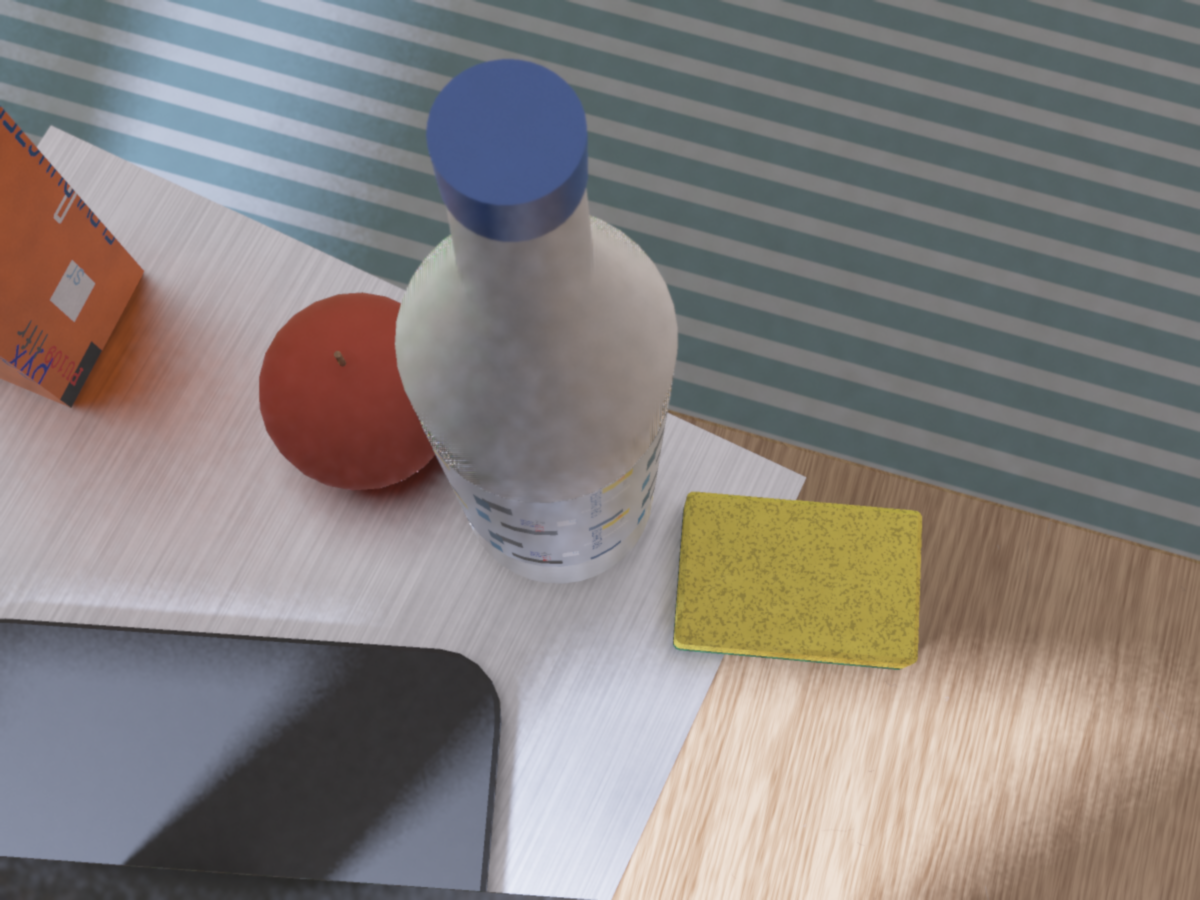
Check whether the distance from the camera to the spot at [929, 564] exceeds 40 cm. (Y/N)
Y
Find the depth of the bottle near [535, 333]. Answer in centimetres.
Roughly 31.1 cm.
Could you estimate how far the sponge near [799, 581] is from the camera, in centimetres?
Looks like 50.8 cm.
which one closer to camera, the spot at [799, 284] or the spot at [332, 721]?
Looks like the spot at [332, 721].
